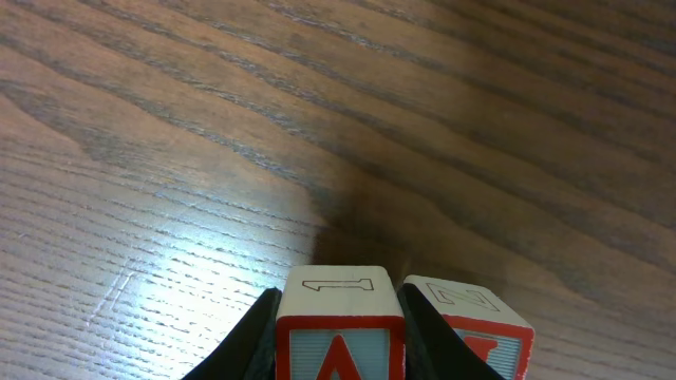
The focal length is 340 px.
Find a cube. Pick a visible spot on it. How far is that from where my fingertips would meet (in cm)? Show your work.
Where the fingertips would meet: at (334, 314), depth ≈ 9.5 cm
Cube: at (341, 327), depth ≈ 8.0 cm
Ahead = object depth − fingertip depth = 8.0 − 9.5 = -1.5 cm
Right of the fingertips ≈ 0.2 cm
Down from the fingertips ≈ -0.2 cm
Total distance = √(ahead² + right² + down²) = √((-1.5)² + 0.2² + (-0.2)²) = 1.5 cm
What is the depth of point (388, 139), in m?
0.12
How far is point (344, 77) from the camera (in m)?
0.12
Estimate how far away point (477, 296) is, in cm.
10.7
